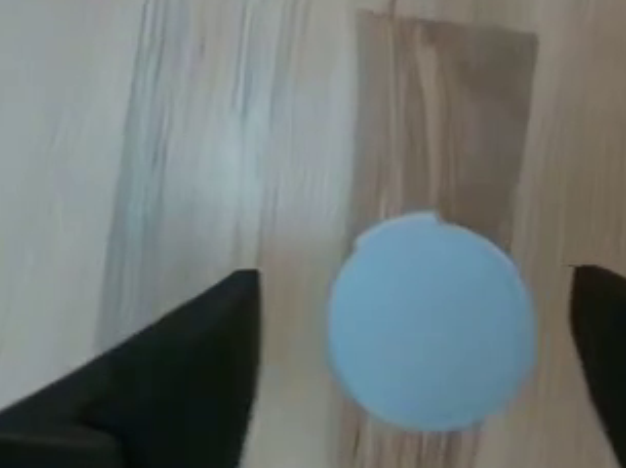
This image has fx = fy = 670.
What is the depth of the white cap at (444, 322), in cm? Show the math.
Actual size ≈ 2.5 cm
Opposite edges: (329, 322), (532, 322)
Size in pixels = 532 - 329 = 203 px
Depth = focal length * actual size / size in pixels = 670 * 2.5 / 203 = 8.3 cm
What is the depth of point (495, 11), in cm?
14.7
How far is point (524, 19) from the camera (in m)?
0.15
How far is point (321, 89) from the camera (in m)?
0.15
